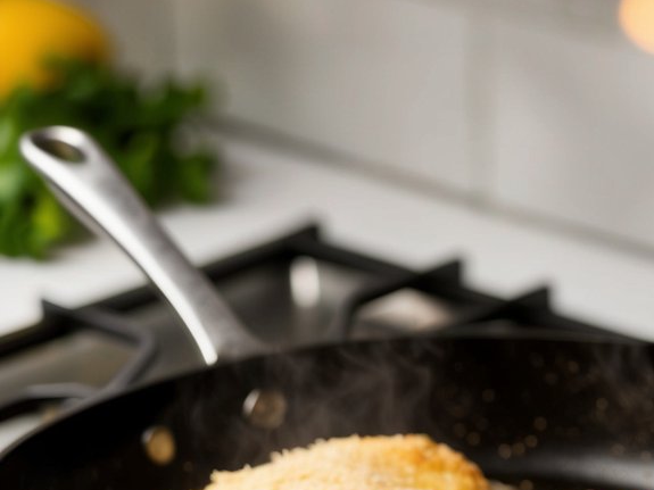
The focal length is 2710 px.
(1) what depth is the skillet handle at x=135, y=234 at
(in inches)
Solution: 39
